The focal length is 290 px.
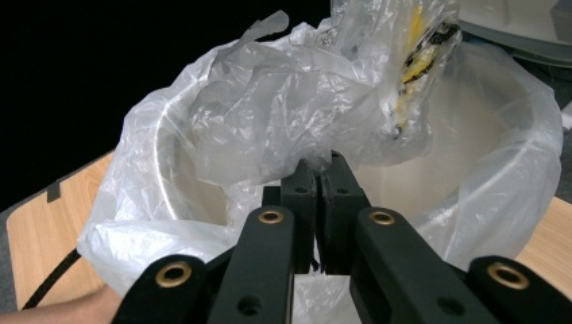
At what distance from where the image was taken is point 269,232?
2.65 inches

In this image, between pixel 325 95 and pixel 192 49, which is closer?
pixel 325 95

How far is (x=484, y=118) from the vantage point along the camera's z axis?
172 millimetres

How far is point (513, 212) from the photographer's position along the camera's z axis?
120mm

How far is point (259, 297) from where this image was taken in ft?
0.165

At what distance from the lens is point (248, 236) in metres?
0.066

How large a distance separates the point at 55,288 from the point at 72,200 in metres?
0.162

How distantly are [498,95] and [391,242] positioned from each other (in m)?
0.149

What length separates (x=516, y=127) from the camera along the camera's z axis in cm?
14.4

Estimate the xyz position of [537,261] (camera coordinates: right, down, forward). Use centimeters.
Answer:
(27.8, 11.0, 32.1)

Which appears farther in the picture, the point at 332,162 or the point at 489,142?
the point at 489,142

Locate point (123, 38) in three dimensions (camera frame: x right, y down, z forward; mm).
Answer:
(-391, -297, 703)

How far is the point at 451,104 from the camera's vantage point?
0.652 ft

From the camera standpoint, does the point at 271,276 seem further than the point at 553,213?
No

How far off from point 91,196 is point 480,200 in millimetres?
565

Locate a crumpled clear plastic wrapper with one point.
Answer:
(304, 107)

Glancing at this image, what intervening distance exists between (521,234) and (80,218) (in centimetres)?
56.0

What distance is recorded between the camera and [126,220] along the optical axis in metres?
0.135
